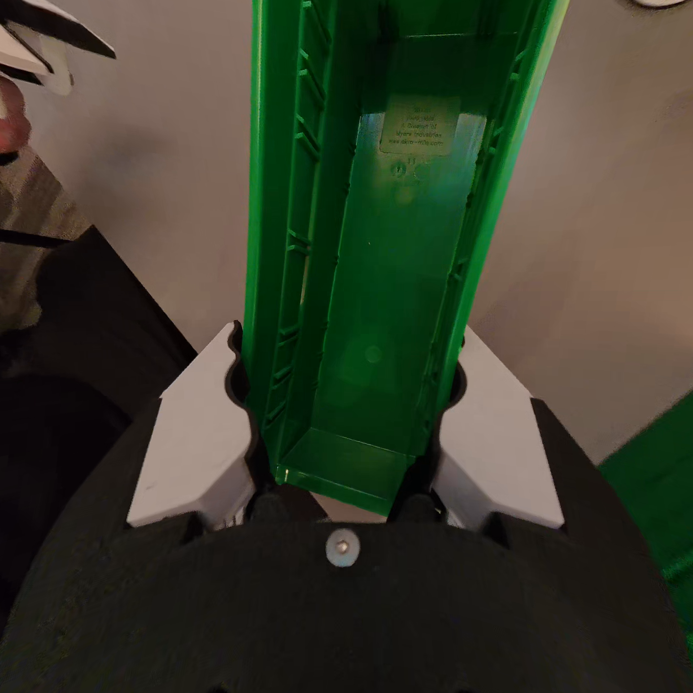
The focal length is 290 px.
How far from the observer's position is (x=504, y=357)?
249 mm

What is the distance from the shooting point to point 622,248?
216mm

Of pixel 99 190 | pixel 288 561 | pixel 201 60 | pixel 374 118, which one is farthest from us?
pixel 99 190

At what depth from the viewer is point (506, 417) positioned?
0.080 meters

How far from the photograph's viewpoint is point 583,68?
0.206m

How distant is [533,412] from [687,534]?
0.551 feet

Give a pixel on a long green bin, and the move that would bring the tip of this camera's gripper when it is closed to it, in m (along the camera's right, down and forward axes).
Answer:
(397, 262), offset (0.031, -0.036, 0.025)

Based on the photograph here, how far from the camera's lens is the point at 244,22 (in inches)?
10.45

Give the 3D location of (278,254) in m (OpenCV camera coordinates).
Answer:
(-0.030, -0.041, 0.128)

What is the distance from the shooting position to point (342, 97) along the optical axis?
149mm

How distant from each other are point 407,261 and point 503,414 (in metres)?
0.118

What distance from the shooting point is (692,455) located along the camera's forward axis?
7.13 inches

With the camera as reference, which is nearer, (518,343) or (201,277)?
(518,343)

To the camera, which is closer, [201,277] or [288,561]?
[288,561]

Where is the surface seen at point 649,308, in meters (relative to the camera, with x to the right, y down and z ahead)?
(0.226, -0.028, 0.217)

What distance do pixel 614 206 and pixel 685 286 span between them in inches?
2.98

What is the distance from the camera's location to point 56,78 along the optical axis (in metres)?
0.244

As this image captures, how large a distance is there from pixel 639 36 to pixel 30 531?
2.031 feet
